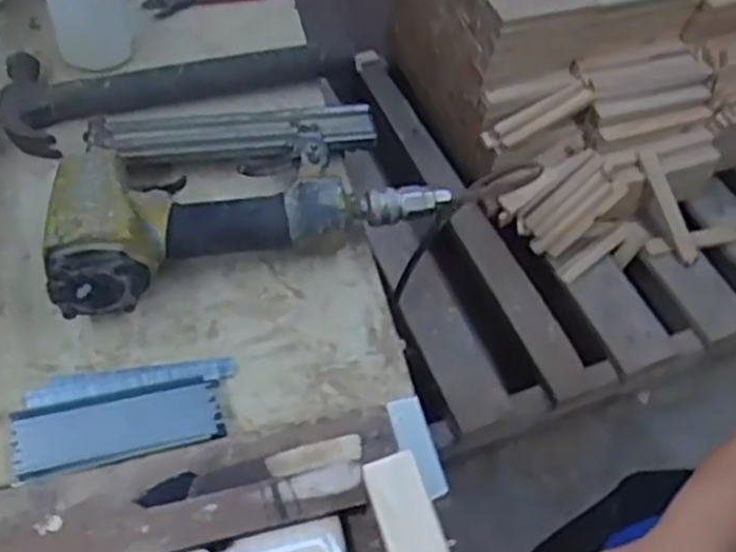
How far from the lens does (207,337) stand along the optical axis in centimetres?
51.5

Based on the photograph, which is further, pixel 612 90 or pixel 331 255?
pixel 612 90

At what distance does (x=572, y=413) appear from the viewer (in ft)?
4.024

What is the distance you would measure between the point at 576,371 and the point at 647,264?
0.227 metres

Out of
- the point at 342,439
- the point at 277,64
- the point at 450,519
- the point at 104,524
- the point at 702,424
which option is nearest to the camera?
the point at 104,524

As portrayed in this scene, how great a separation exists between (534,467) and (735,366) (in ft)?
1.183

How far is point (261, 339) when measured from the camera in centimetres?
51.6

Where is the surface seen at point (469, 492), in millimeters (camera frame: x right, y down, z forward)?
(141, 303, 1121)

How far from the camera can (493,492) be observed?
1.133 m

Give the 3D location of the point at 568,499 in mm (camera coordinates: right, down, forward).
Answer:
(279, 313, 1126)

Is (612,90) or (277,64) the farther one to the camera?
(612,90)

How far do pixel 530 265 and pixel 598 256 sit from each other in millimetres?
116

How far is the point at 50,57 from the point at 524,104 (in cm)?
79.5

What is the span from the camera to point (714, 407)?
1228 mm

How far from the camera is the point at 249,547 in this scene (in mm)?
421

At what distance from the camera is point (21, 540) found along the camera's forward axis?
0.426 m

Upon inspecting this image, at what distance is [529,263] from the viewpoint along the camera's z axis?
1.303 meters

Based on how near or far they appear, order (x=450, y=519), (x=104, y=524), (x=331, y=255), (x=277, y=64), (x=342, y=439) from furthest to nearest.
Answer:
(x=450, y=519)
(x=277, y=64)
(x=331, y=255)
(x=342, y=439)
(x=104, y=524)

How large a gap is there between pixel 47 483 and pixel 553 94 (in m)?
1.020

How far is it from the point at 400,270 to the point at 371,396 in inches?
29.23

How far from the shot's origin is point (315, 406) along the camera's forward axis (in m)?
0.492

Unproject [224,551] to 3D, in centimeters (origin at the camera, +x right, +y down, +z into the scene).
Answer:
(-7.6, 14.5, 41.9)

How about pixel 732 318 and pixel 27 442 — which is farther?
pixel 732 318
